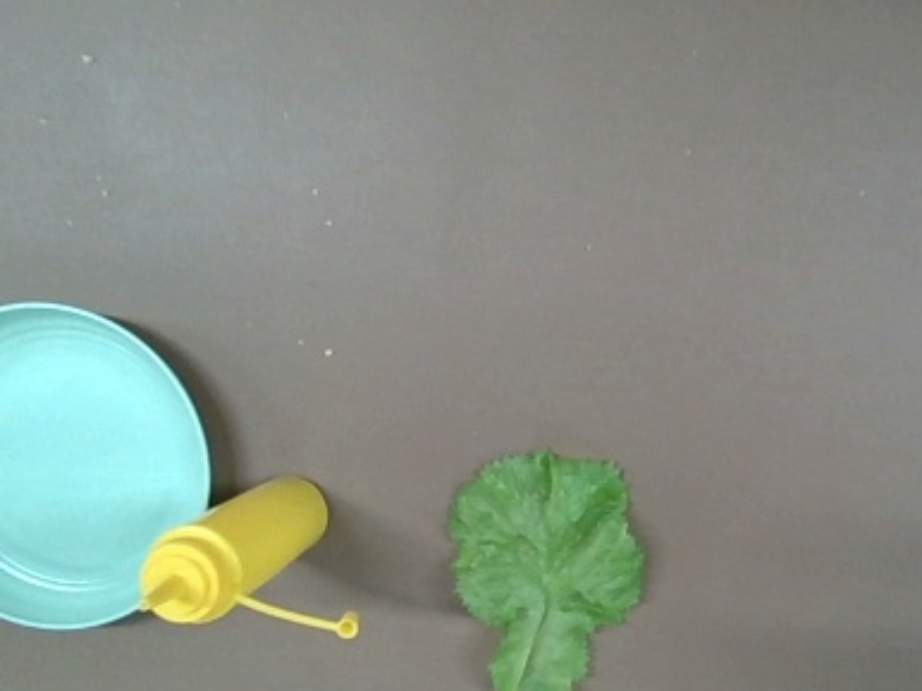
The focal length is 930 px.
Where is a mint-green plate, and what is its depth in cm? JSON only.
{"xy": [51, 460], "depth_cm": 57.0}
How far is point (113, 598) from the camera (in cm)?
56.3
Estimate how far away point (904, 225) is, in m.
0.535
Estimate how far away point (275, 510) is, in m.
0.503
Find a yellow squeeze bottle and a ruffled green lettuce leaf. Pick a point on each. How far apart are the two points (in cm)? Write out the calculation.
Yellow squeeze bottle: at (235, 546), depth ≈ 44.4 cm
Ruffled green lettuce leaf: at (545, 563), depth ≈ 55.7 cm
Difference across the image ≈ 14.9 cm
Depth difference = 55.7 - 44.4 = 11.3 cm
Straight-line distance = √(difference across the image² + depth difference²) = √(14.9² + 11.3²) = 18.7 cm
